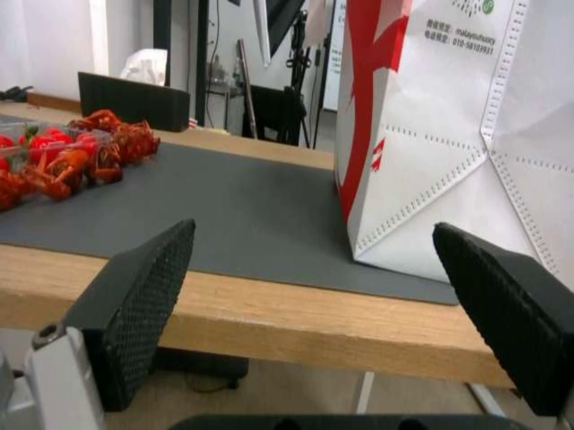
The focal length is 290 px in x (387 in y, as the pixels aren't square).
The camera is separated from the spot at x=290, y=106 by 227.6 cm.
The camera is separated from the bag located at x=455, y=120 by 22.7 cm.
The camera is separated from the spot at x=350, y=131 by 31.5 cm.
